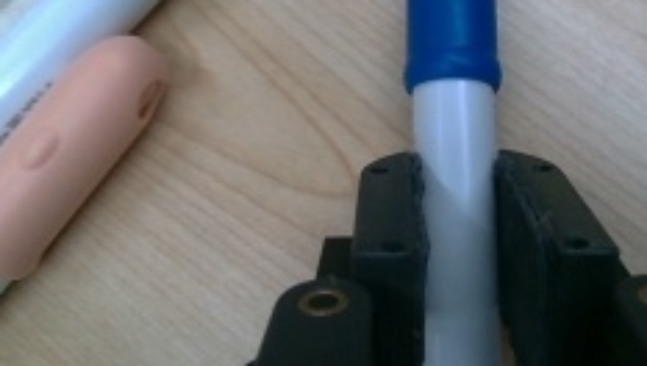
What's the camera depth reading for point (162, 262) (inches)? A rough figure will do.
5 inches.

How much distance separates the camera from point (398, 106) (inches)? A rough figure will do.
5 inches.

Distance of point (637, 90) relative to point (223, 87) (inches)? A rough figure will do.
3 inches.

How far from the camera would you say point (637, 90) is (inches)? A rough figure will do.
4 inches.

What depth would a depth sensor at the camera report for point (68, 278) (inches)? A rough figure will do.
5 inches.

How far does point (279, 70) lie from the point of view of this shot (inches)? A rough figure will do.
5 inches.

